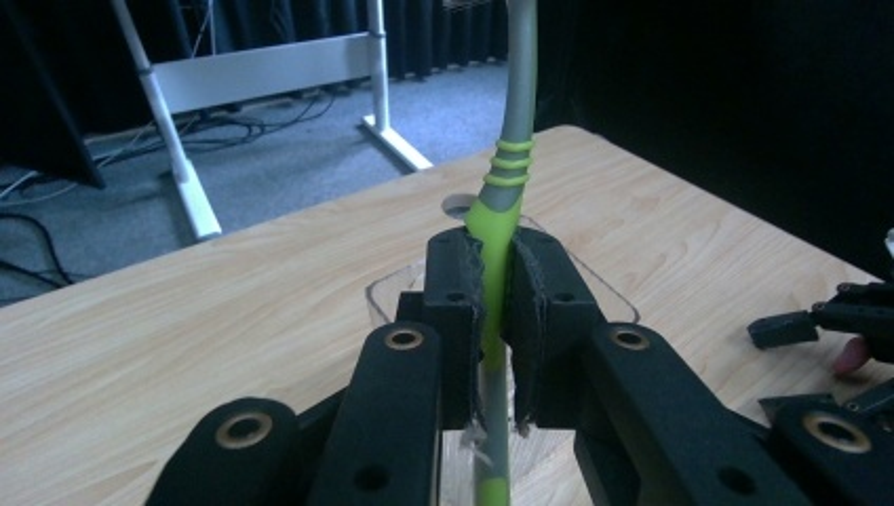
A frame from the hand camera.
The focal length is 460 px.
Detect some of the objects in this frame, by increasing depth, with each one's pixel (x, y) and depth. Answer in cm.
black curtain: [783, 110], 99.7 cm
white metal table frame: [199, 83], 138.4 cm
black curtain: [81, 47], 156.5 cm
black curtain: [424, 36], 222.1 cm

